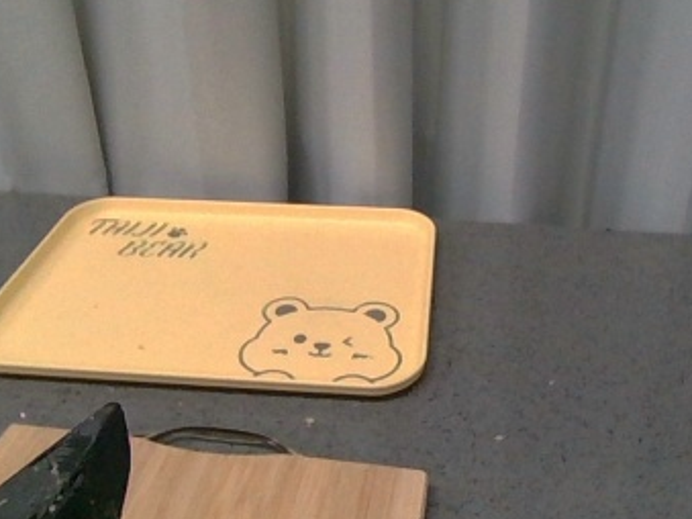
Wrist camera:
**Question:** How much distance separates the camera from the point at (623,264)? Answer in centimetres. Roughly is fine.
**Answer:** about 64 cm

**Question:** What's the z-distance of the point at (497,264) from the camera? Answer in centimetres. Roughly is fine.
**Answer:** about 64 cm

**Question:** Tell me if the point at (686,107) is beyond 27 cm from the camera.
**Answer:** yes

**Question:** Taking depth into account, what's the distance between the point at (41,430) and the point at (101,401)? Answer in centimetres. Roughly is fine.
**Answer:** about 5 cm

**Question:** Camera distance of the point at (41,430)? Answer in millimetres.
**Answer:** about 471 mm

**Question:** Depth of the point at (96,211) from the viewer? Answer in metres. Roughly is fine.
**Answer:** about 0.73 m

